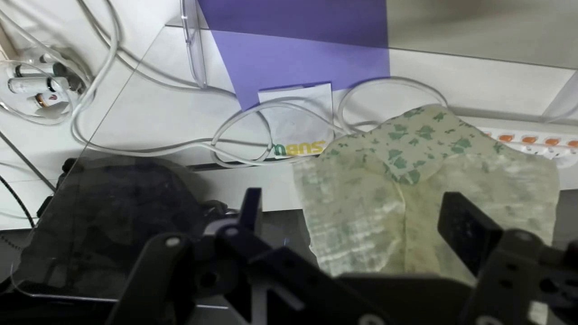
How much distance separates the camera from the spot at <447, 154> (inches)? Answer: 12.3 inches.
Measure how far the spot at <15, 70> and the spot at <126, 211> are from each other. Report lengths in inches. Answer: 12.2 inches.
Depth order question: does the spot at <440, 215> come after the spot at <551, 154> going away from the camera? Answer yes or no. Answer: No.
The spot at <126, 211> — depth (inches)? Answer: 27.1 inches.
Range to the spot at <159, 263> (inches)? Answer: 3.8 inches.
